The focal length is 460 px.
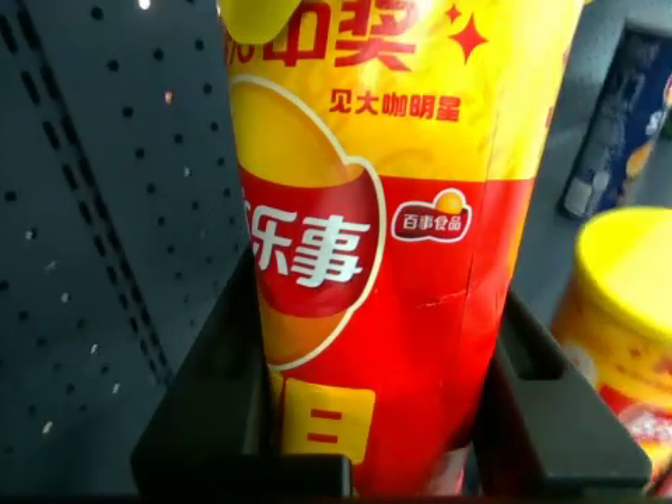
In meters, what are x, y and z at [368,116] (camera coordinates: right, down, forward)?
(0.005, -0.019, 0.066)

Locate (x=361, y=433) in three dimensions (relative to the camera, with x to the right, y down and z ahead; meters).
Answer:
(0.005, 0.033, 0.083)

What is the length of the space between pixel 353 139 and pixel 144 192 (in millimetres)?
263

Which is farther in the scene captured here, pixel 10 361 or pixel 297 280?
pixel 10 361

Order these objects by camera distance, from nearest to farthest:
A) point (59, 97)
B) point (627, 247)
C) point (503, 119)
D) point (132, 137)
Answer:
point (503, 119)
point (627, 247)
point (59, 97)
point (132, 137)

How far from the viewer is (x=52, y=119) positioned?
0.24 metres

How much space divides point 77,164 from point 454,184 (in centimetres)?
26.0

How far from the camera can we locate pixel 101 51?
245 millimetres

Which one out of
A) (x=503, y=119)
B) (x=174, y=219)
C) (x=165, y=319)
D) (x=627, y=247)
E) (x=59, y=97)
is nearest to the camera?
(x=503, y=119)

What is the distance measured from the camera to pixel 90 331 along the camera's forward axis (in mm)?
320

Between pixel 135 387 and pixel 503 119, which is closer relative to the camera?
pixel 503 119

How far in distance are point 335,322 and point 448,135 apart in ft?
0.11

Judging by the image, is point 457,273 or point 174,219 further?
point 174,219

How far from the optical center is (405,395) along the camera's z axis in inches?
3.18

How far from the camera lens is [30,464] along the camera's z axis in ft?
1.05

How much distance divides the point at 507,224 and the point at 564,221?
52.7cm

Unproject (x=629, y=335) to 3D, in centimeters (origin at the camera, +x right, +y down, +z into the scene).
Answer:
(10.0, 2.8, 15.7)

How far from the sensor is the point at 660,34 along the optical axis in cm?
39.2

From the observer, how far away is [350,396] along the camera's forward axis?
8.1 cm

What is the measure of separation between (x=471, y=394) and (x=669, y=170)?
0.73m

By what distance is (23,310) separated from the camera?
0.925 feet

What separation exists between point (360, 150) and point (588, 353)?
0.15 m

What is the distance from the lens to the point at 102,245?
0.30 m
